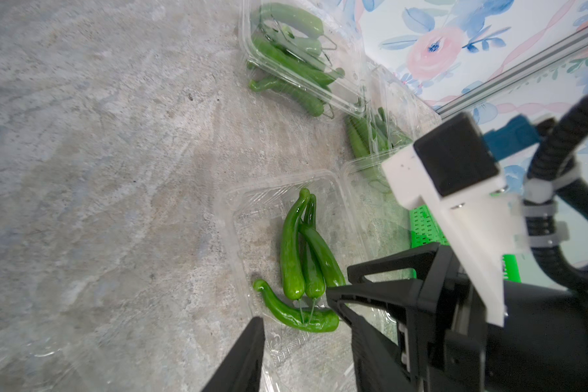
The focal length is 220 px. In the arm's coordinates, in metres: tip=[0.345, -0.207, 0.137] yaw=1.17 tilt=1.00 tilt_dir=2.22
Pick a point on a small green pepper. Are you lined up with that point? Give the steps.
Small green pepper: pixel (290, 263)
Where the gripper would land, going straight down: (221, 304)
Offset right in the image ≈ 0.054 m
Offset up in the image ≈ 0.033 m
Image right, in the arm's axes = (cos(yaw), sin(yaw)) = (cos(1.17), sin(1.17)) = (0.390, 0.921)
Image up, in the arm's axes = (-sin(yaw), cos(yaw)) = (-0.921, 0.390)
Move = offset right × image right + offset up × image up = 0.054 × (0.390, 0.921) + 0.033 × (-0.921, 0.390) = (-0.009, 0.063) m
New position = tip + move = (0.345, -0.207) + (-0.009, 0.063) = (0.336, -0.144) m
Distance to move = √((-0.009)² + 0.063²) = 0.064 m
Lined up (within 0.02 m)? 0.064 ≥ 0.02, so no
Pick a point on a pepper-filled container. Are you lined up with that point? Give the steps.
Pepper-filled container: pixel (301, 46)
Where the gripper would land, going straight down: (221, 304)
Offset right in the image ≈ 0.045 m
Offset up in the image ≈ 0.268 m
Image right, in the arm's axes = (cos(yaw), sin(yaw)) = (cos(1.17), sin(1.17)) = (0.390, 0.921)
Image up, in the arm's axes = (-sin(yaw), cos(yaw)) = (-0.921, 0.390)
Move = offset right × image right + offset up × image up = 0.045 × (0.390, 0.921) + 0.268 × (-0.921, 0.390) = (-0.229, 0.146) m
New position = tip + move = (0.345, -0.207) + (-0.229, 0.146) = (0.116, -0.061) m
Distance to move = √((-0.229)² + 0.146²) = 0.272 m
Lined up (within 0.02 m)? 0.272 ≥ 0.02, so no
